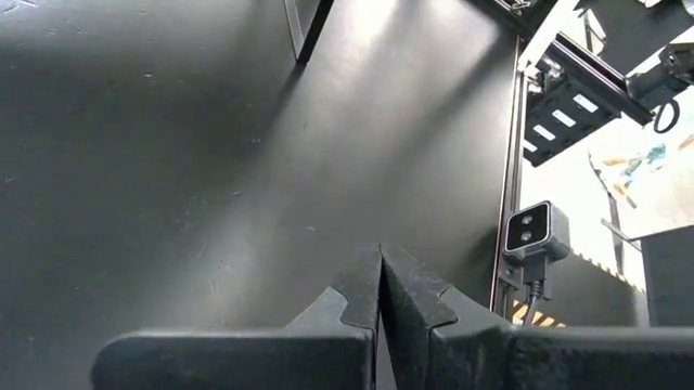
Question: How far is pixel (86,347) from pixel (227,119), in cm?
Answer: 16.9 centimeters

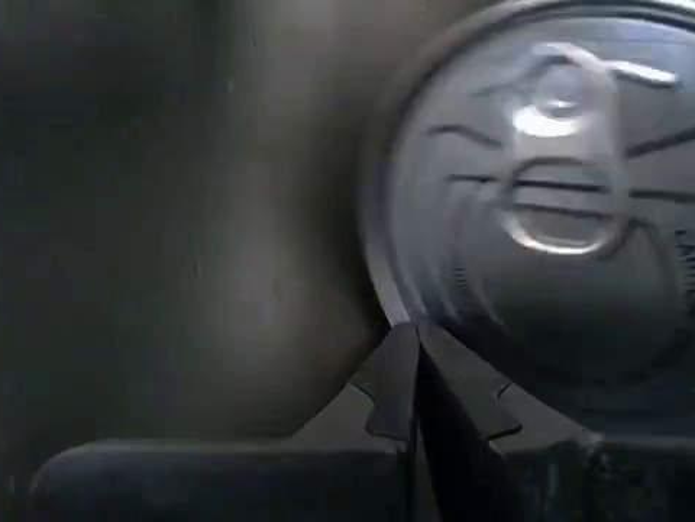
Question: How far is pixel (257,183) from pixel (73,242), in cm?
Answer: 4.6 centimeters

